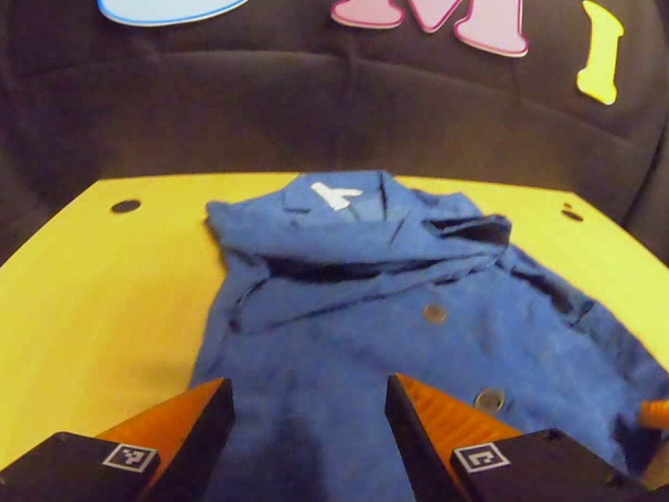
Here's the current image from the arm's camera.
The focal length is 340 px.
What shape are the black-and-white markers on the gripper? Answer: Square
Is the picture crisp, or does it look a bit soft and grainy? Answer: It looks a bit soft and grainy.
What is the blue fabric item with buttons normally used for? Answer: Wearing as clothing
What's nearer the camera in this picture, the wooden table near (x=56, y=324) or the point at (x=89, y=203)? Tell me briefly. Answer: The closer one is the wooden table near (x=56, y=324).
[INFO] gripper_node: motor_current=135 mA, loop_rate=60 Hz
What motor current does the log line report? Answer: 135 mA
